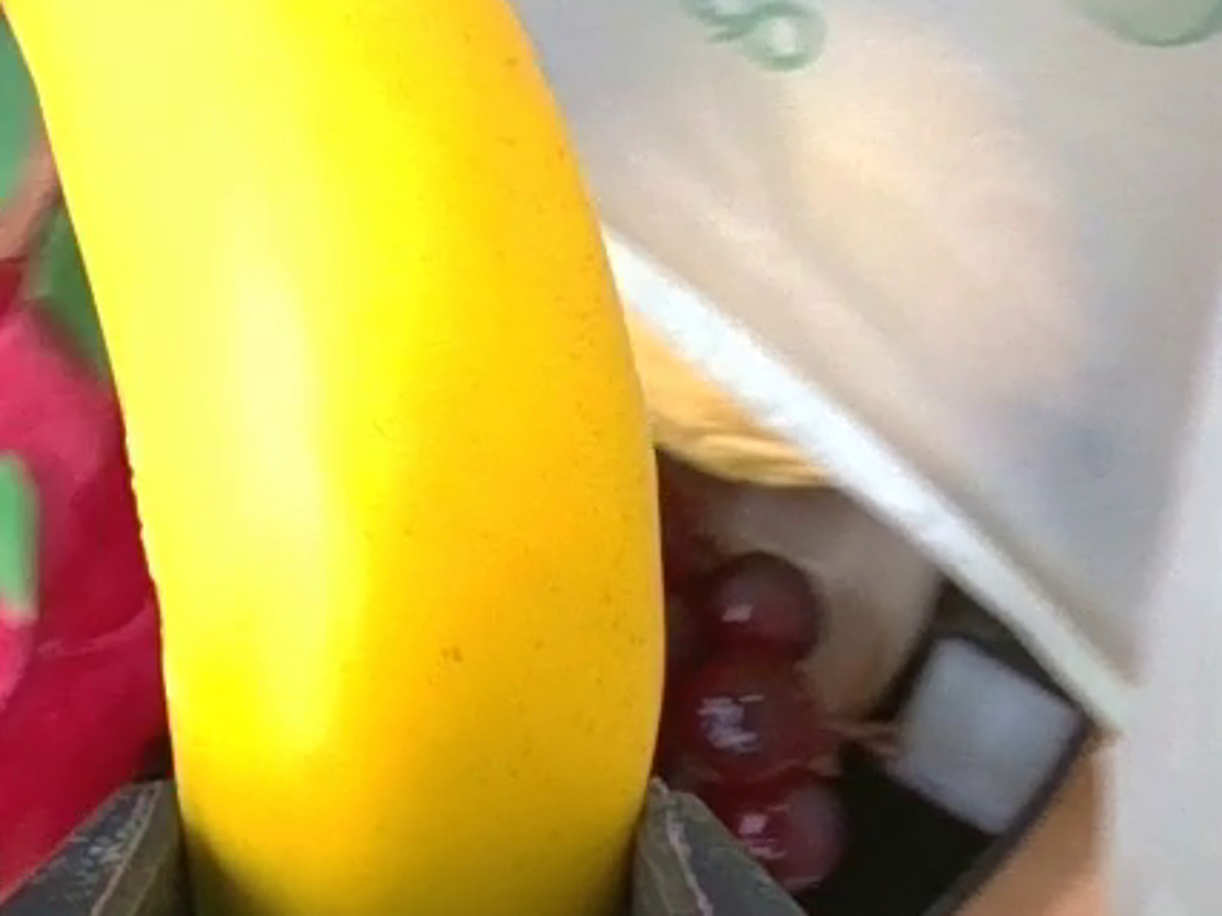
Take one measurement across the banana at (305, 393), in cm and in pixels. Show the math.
Actual span ≈ 3.6 cm
Endpoints: (124, 426), (623, 337)
Span in the image = √((623 - 124)² + (426 - 337)²) = 507 px
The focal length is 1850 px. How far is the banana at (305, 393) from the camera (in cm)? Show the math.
Depth = focal length × actual span / span in the image = 1850 × 3.6 / 507 = 13.1 cm
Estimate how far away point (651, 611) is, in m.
0.135
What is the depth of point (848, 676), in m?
0.297
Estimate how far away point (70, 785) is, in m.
0.280
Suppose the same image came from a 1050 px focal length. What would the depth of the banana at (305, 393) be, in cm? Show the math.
Depth = focal length × actual span / span in the image = 1050 × 3.6 / 507 = 7.5 cm
